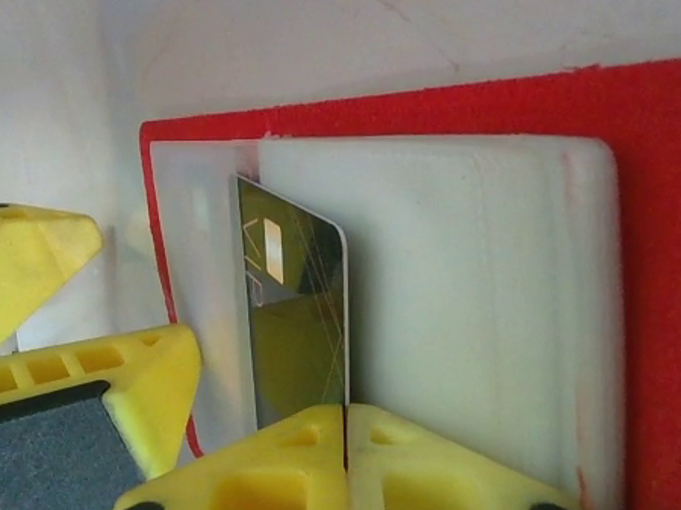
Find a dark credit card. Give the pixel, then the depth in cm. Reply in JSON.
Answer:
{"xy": [298, 315], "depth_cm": 11.0}

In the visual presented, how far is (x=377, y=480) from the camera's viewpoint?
0.070m

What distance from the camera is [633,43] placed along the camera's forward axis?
0.201 ft

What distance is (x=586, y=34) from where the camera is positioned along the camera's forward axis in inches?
2.57

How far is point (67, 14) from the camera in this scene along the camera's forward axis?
25.3 centimetres

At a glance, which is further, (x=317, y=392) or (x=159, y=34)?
(x=159, y=34)

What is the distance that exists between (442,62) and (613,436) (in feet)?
0.173

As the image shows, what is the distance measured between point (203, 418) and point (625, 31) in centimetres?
15.1

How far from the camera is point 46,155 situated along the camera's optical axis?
337mm

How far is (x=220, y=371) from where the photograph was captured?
155mm

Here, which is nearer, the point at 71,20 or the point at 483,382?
the point at 483,382

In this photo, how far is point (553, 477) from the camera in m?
0.072

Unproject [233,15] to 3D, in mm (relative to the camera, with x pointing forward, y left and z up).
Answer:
(131, 24, 54)

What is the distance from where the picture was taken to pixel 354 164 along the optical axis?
3.65 inches

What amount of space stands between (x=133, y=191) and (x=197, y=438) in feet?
0.289

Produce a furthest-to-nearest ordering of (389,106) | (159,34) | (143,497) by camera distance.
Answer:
(159,34), (389,106), (143,497)

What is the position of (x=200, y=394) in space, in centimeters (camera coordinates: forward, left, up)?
(17.3, 4.0, -4.0)

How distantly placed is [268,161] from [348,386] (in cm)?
4.7
